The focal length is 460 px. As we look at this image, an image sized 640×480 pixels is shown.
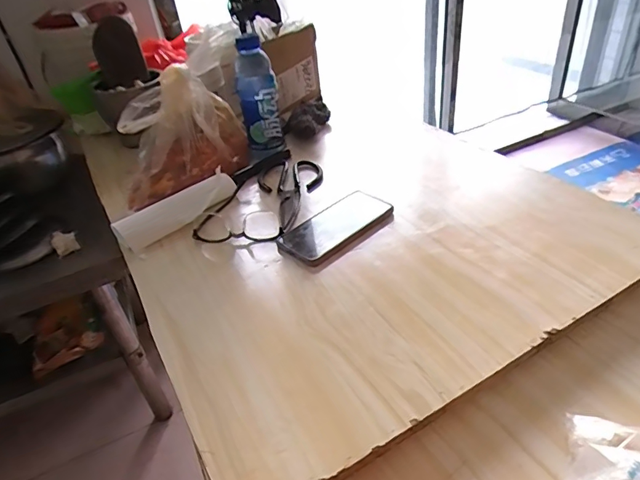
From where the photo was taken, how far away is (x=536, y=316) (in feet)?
1.540

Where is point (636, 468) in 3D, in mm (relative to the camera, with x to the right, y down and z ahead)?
(200, 145, 290)

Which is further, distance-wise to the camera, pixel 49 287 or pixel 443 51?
pixel 443 51

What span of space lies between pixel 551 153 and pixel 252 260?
1938mm

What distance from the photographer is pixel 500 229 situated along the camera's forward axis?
1.992ft

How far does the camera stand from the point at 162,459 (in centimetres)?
116.9

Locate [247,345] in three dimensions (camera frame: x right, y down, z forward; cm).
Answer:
(-7.8, 11.3, 49.1)

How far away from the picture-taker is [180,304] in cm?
55.1

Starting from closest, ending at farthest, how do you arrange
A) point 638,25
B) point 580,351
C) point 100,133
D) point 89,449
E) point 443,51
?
point 580,351 < point 100,133 < point 89,449 < point 443,51 < point 638,25

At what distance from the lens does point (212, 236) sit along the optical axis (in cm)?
64.3

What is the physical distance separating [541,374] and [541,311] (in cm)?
6.6

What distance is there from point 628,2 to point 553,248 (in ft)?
7.482

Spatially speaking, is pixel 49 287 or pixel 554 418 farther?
pixel 49 287

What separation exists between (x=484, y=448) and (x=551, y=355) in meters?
0.125

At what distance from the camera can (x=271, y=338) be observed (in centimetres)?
48.9

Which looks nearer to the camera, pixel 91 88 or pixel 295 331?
pixel 295 331

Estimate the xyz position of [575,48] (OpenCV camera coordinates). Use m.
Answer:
(1.239, -0.929, 2.215)

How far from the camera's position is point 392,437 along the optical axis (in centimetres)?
38.8

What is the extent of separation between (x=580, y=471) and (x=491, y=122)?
88.41 inches

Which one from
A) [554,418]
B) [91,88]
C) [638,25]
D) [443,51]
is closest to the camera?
[554,418]

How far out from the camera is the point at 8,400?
99.4 centimetres

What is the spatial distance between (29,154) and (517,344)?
99.2cm

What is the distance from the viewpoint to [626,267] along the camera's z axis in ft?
1.678
